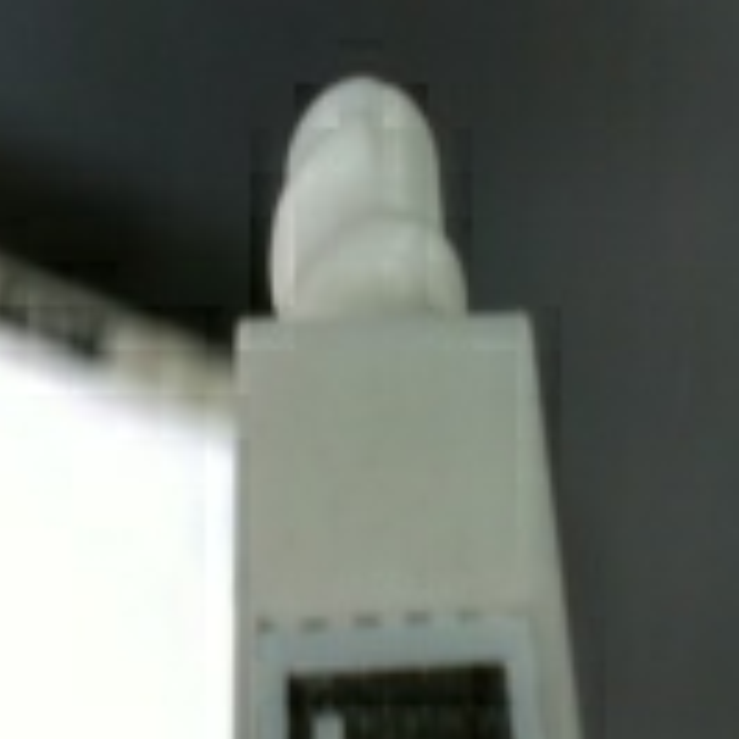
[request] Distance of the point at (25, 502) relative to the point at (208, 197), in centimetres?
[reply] About 5.4 centimetres
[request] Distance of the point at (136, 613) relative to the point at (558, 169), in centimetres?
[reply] About 10.7 centimetres
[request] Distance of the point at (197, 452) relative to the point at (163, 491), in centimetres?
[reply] About 0.9 centimetres
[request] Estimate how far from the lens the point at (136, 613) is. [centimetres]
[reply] About 19.1 centimetres
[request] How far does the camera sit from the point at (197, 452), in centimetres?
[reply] About 18.6 centimetres
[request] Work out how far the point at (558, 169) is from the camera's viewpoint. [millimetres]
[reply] About 190 millimetres
